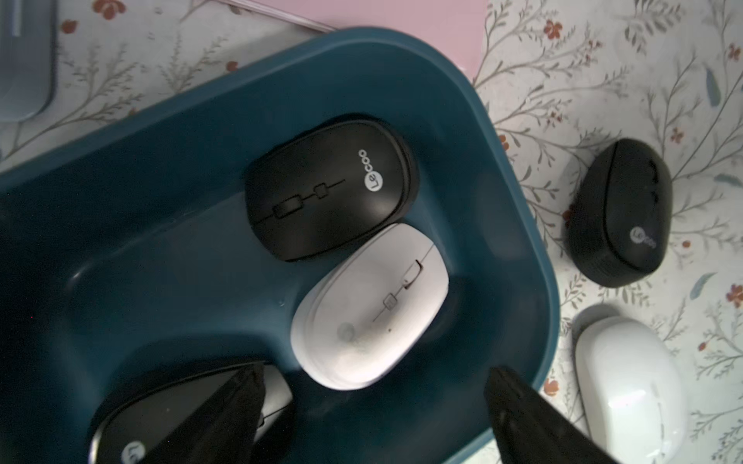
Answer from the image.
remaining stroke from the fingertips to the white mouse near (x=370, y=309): 0.04 metres
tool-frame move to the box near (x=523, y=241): right 0.07 metres / up 0.03 metres / forward 0.04 metres
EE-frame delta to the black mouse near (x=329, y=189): left 0.02 metres / up 0.05 metres / forward 0.06 metres
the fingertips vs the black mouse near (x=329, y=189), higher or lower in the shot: lower
